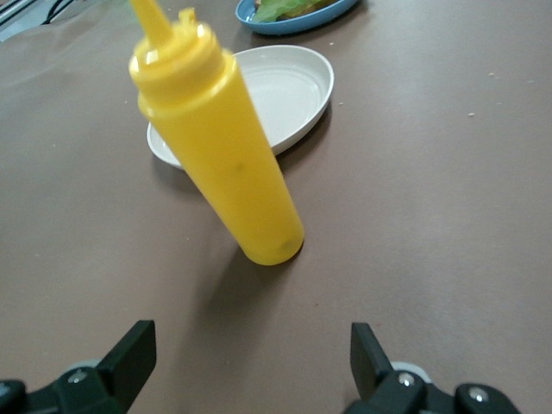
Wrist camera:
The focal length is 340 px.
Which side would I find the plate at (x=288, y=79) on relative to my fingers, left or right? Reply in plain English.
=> Aligning the TCP with the plate at (x=288, y=79) requires a shift to the right.
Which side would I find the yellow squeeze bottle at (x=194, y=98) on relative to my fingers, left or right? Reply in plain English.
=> Aligning the TCP with the yellow squeeze bottle at (x=194, y=98) requires a shift to the left.
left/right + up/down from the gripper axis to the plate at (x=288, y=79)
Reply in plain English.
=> The sideways and vertical offset from the gripper's axis to the plate at (x=288, y=79) is 2.4 cm right and 17.6 cm up.
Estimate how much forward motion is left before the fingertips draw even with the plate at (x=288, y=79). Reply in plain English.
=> Depth-wise, along the approach, the plate at (x=288, y=79) lies in front of the fingers by 22.1 cm.
